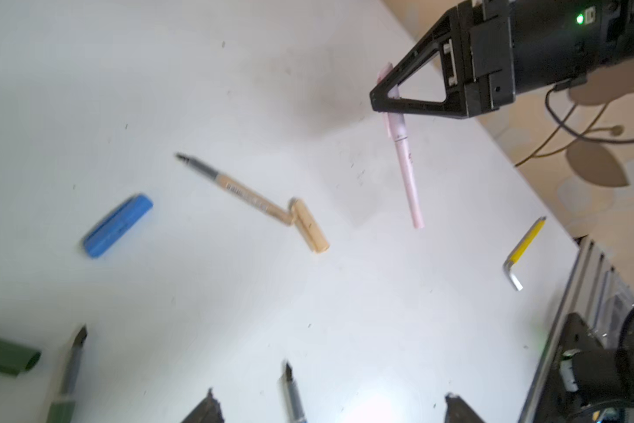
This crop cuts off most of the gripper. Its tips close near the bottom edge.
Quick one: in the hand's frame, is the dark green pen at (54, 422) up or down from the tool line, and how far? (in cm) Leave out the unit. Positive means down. 7.5
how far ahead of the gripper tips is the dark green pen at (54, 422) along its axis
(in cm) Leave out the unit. 5.1
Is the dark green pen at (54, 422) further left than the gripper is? yes
